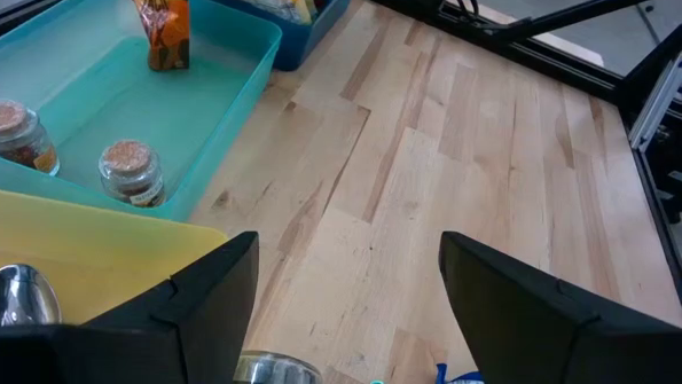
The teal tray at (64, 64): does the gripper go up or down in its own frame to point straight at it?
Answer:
up
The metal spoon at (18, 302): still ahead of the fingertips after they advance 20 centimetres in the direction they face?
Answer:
no
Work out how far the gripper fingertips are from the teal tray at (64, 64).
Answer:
38.9 centimetres
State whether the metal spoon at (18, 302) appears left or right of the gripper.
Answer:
left
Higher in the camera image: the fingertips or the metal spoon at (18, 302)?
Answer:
the fingertips
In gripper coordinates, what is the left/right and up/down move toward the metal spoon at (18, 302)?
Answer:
18.6 centimetres left, 8.4 centimetres down
